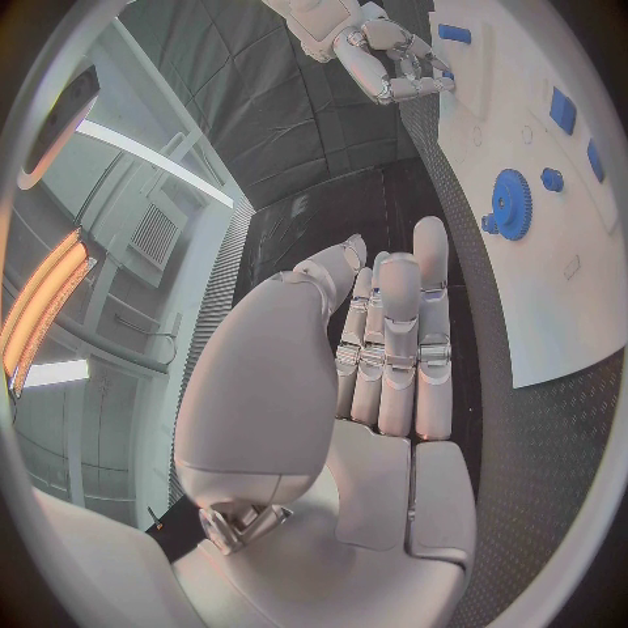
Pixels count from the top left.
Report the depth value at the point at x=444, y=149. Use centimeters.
approximately 23.4 centimeters

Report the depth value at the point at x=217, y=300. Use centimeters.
approximately 118.6 centimeters

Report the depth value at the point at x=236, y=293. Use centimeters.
approximately 107.2 centimeters

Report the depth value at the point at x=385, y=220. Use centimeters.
approximately 81.6 centimeters

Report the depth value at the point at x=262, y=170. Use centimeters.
approximately 102.0 centimeters

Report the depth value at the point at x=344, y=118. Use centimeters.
approximately 74.9 centimeters

